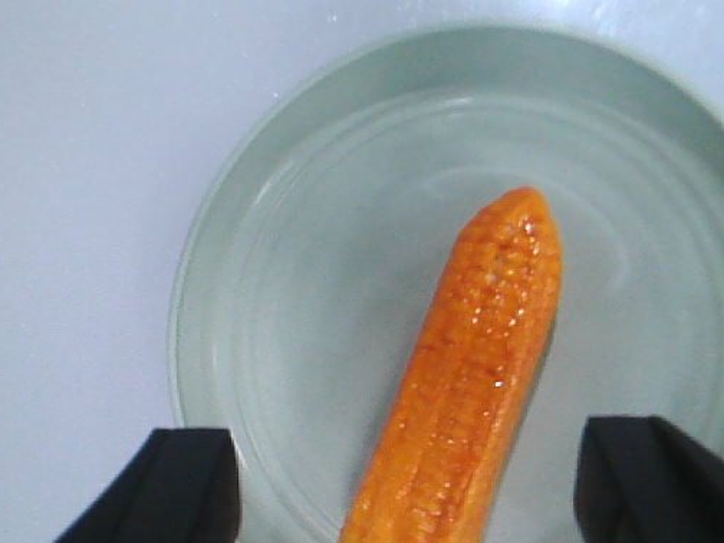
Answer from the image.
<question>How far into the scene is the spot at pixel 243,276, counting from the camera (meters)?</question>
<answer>Its depth is about 0.250 m.</answer>
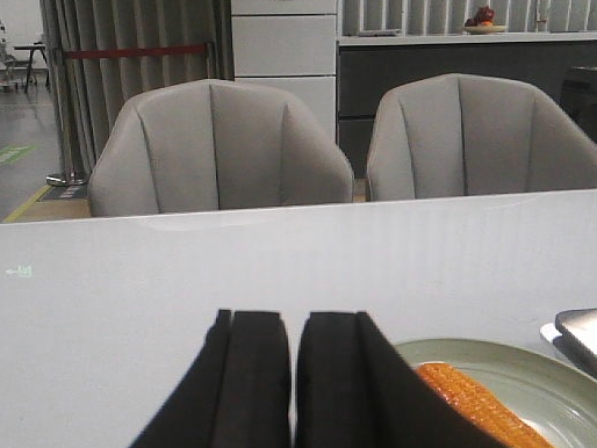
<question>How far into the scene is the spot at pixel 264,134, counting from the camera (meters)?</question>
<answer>Its depth is about 1.138 m.</answer>
